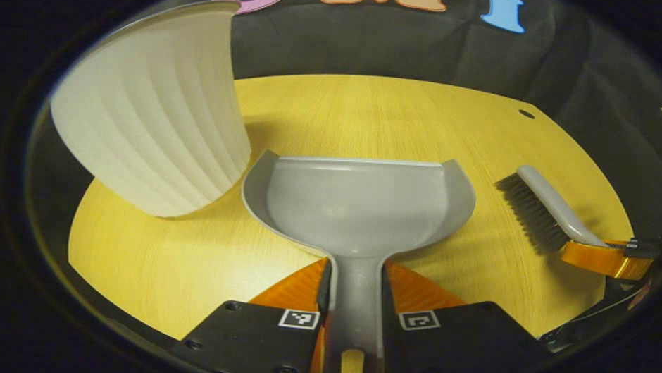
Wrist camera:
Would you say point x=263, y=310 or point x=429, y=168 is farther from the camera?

point x=429, y=168

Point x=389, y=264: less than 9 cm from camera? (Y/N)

N

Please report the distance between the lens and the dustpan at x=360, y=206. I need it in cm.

roughly 19.9 cm

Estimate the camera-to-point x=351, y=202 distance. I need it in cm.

roughly 20.3 cm

